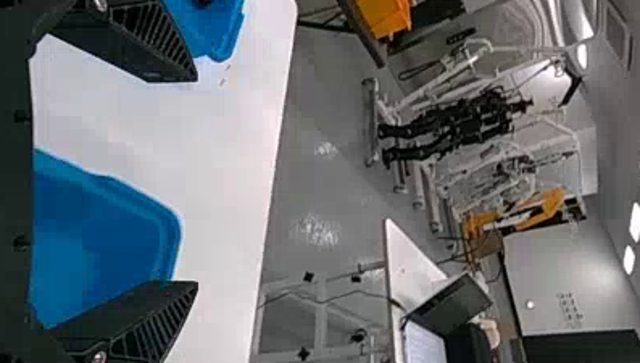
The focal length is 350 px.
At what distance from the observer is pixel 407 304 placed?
109.6 centimetres

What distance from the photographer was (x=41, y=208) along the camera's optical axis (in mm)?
275

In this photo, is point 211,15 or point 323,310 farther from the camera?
point 323,310

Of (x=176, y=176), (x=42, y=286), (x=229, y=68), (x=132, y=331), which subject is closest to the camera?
(x=132, y=331)

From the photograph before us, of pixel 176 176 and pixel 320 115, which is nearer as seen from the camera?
pixel 176 176

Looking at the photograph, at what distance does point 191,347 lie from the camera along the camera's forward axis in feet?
1.232

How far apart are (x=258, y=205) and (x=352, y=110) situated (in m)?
2.788

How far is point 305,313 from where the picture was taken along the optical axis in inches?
71.81

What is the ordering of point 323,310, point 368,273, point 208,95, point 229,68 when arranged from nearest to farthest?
point 208,95 < point 229,68 < point 323,310 < point 368,273

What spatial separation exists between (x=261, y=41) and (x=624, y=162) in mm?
6835

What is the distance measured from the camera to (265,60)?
66.2 cm

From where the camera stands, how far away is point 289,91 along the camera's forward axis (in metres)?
2.361

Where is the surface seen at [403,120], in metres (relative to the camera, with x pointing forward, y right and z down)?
(4.263, 1.026, -0.752)

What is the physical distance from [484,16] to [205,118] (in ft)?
17.176

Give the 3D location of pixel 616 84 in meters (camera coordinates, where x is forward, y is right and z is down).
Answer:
(4.774, 4.153, -1.357)

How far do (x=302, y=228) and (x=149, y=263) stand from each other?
1765mm

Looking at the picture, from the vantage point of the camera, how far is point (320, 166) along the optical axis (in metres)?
2.418

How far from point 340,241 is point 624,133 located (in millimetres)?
5222

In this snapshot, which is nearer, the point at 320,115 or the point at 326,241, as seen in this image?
the point at 326,241

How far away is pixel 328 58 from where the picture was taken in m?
3.061

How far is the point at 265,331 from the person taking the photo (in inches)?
60.74

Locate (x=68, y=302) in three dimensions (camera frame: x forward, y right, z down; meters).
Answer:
(0.288, -0.206, 0.099)

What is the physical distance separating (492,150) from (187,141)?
519.3 cm
